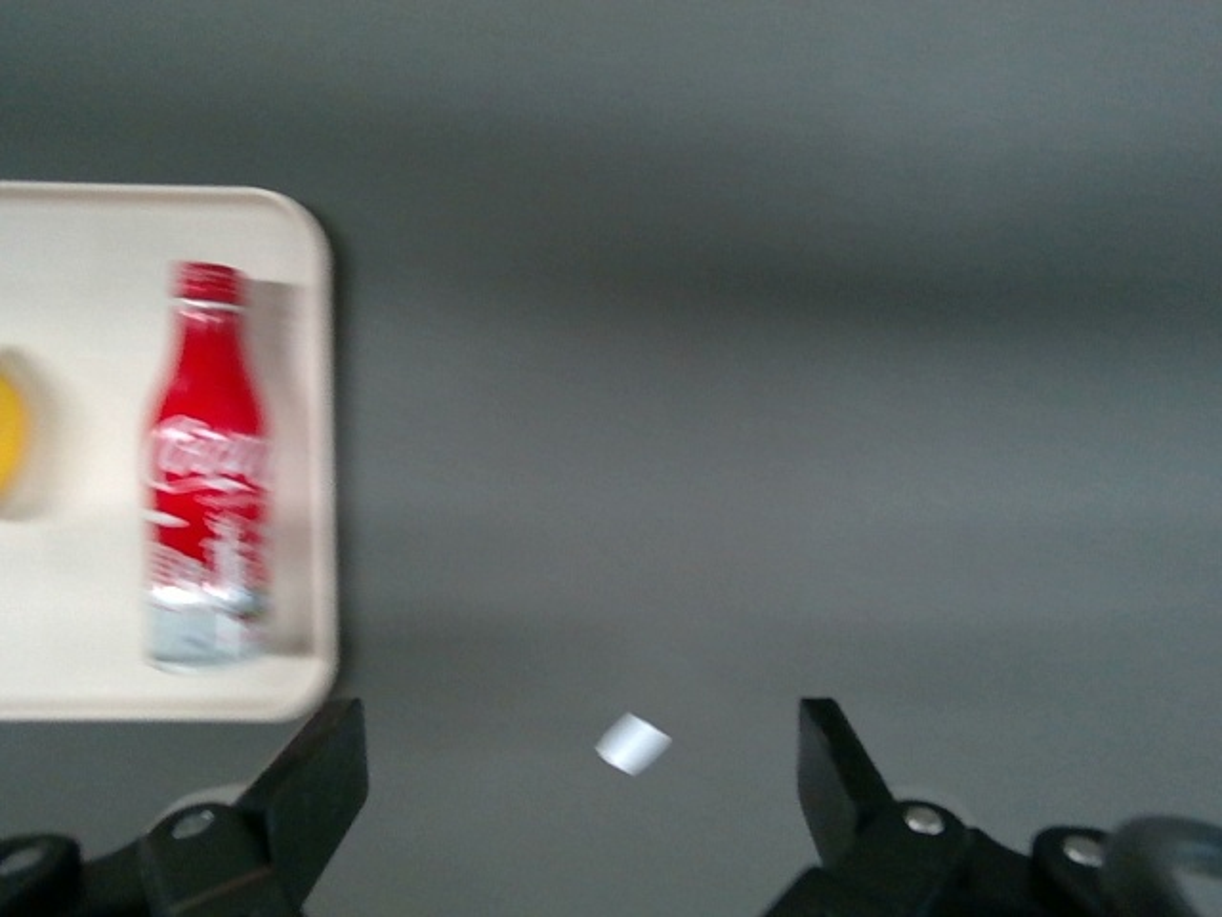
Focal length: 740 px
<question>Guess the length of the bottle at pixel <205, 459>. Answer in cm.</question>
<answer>19.0 cm, roughly.</answer>
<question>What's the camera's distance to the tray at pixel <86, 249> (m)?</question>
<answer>Around 0.366 m.</answer>
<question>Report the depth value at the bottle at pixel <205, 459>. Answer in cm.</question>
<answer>About 34.0 cm from the camera.</answer>
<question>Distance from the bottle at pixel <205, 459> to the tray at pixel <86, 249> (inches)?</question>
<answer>About 5.2 in.</answer>
